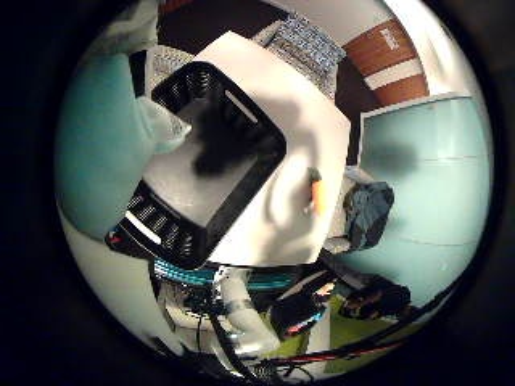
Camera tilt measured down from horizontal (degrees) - 68 deg
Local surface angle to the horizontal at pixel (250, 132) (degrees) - 82 deg
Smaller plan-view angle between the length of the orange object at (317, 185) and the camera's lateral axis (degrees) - 87 deg
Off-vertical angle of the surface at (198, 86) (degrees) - 1 deg
